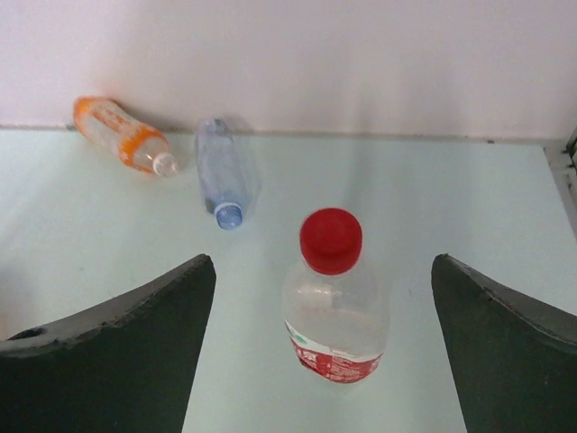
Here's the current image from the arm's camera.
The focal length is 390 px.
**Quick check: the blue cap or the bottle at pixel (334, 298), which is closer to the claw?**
The bottle

